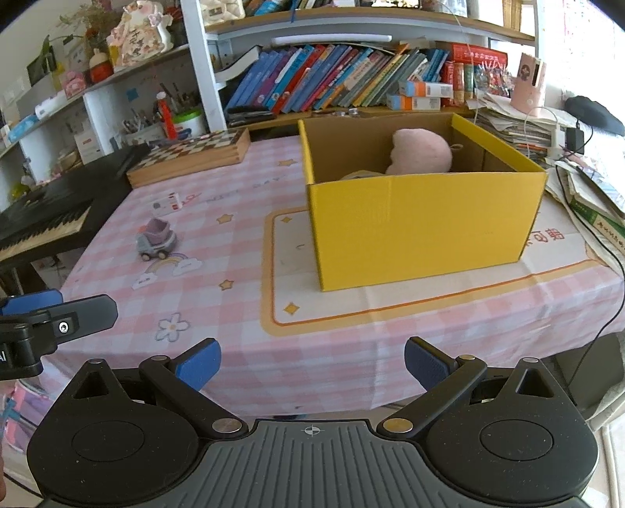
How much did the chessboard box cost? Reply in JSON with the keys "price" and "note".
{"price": null, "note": "The photo doesn't show what the chessboard box cost."}
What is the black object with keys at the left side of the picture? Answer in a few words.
A piano keyboard
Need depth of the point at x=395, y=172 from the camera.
36.2 cm
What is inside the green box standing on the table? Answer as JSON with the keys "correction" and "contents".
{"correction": "The box on the table is yellow, not green.", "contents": "A rounded pink object that looks soft can be seen inside it."}
